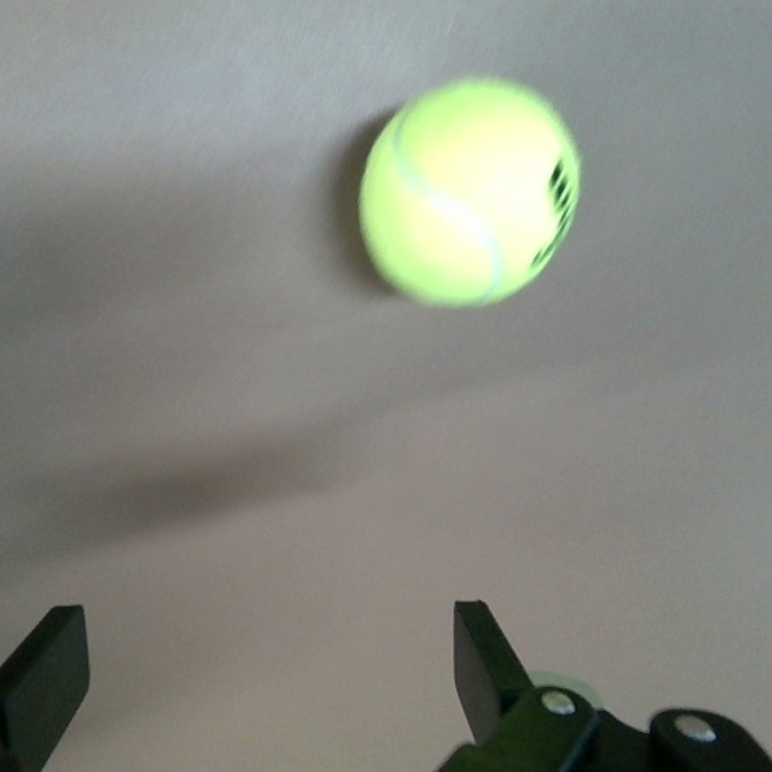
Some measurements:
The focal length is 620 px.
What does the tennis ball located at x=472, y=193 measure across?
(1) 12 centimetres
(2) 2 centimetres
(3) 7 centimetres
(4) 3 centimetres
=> (3) 7 centimetres
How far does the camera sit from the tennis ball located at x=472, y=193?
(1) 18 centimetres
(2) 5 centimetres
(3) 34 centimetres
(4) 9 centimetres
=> (1) 18 centimetres
